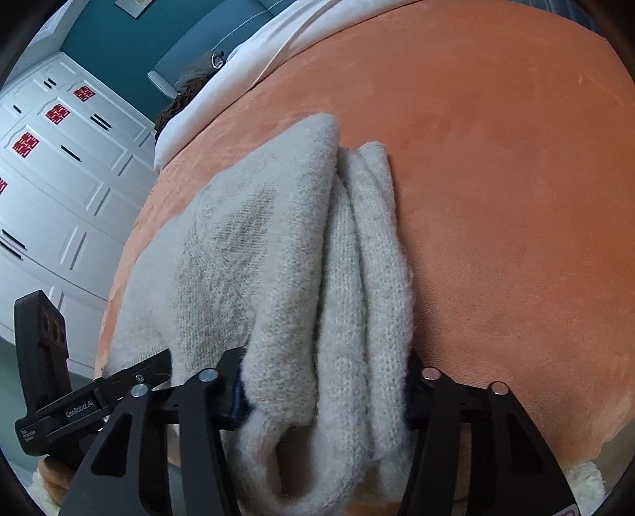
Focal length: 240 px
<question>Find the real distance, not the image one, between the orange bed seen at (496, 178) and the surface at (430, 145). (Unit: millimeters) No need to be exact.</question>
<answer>I'd say 59 millimetres.</answer>
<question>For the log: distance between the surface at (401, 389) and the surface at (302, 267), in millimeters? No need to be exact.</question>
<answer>roughly 61 millimetres</answer>
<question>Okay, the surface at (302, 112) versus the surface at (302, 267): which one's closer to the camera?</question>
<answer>Looks like the surface at (302, 267).</answer>
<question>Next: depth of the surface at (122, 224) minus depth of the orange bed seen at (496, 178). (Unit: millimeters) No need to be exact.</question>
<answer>The surface at (122, 224) is farther by 1054 millimetres.</answer>
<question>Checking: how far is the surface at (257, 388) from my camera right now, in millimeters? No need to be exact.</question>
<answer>I'd say 77 millimetres.</answer>
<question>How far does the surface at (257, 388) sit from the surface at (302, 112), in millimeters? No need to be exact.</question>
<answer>346 millimetres</answer>
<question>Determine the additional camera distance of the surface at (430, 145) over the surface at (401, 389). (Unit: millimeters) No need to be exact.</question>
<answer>That's about 76 millimetres.</answer>
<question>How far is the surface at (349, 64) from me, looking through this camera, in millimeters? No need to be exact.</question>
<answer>Roughly 323 millimetres from the viewpoint.</answer>
